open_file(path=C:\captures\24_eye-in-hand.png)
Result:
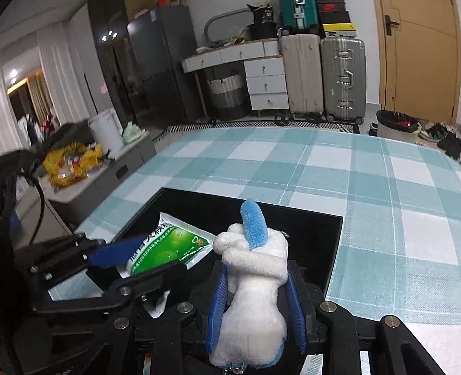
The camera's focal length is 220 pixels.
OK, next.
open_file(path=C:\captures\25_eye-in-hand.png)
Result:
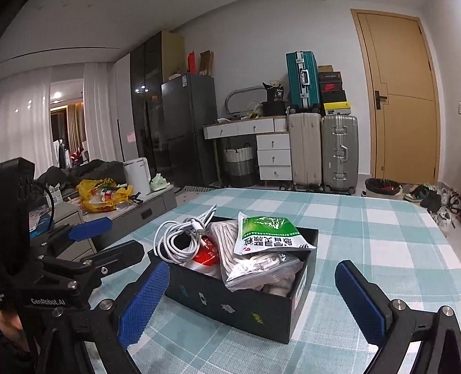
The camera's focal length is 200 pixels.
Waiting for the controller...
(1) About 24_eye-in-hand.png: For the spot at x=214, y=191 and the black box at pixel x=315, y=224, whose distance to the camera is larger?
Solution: The farther one is the spot at x=214, y=191.
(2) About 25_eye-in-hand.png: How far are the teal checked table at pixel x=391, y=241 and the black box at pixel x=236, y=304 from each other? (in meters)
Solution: Somewhere around 0.299 metres.
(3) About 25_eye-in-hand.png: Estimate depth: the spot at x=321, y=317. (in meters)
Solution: 0.170 metres.
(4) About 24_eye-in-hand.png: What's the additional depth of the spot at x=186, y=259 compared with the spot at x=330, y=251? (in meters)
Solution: Roughly 0.033 metres farther from the camera.
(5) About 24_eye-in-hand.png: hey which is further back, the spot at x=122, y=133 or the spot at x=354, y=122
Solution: The spot at x=354, y=122.
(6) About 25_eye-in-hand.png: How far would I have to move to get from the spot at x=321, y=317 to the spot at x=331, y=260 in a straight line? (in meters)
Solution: Close to 0.112 metres.
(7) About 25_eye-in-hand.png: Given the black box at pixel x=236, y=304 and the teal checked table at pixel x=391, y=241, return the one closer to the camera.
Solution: That's the black box.
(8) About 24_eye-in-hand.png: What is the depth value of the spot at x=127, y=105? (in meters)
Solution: Somewhere near 2.650 metres.
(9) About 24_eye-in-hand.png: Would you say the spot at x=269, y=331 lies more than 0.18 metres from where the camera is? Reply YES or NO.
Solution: NO
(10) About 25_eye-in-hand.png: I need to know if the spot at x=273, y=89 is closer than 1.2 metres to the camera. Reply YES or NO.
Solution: NO
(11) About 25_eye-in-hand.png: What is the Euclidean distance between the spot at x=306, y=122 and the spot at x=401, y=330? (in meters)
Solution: 1.880 metres
